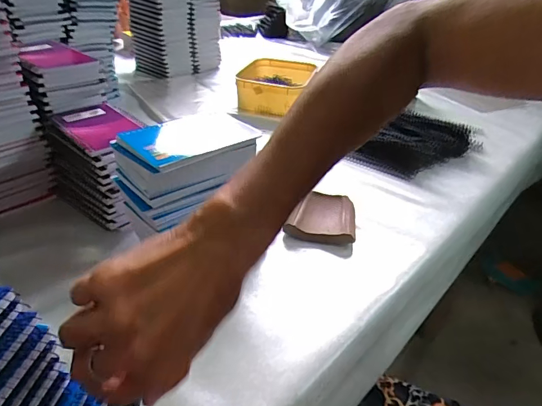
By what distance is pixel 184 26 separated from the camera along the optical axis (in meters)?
1.013

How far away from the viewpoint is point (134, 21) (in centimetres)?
101.8

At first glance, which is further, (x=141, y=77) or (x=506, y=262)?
(x=506, y=262)

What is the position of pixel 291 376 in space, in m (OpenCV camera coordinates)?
(0.018, 0.149, 0.348)

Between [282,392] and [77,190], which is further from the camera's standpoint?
[77,190]

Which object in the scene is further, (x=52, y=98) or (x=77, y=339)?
(x=52, y=98)

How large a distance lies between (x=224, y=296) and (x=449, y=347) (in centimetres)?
152.7

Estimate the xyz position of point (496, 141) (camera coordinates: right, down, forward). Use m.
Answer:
(0.446, -0.122, 0.808)

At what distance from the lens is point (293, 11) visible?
1.406 meters

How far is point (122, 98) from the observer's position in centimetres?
91.9

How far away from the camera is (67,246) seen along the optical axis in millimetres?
493

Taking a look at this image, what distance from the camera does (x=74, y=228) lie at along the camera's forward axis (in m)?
0.508

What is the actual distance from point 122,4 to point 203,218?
1180mm

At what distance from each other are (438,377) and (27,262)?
1420 mm

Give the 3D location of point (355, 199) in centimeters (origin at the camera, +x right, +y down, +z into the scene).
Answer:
(12.2, -0.4, 58.5)

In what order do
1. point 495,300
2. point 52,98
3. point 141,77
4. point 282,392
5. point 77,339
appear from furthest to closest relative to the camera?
point 495,300, point 141,77, point 52,98, point 282,392, point 77,339

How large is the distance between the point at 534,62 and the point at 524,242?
1617mm

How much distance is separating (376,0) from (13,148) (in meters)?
1.356

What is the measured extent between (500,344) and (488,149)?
3.423 ft

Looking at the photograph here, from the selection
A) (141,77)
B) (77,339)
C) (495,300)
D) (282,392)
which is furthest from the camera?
(495,300)

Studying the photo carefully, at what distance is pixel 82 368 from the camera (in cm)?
22.8

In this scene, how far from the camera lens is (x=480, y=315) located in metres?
1.584

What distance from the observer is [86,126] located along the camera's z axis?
0.505 m
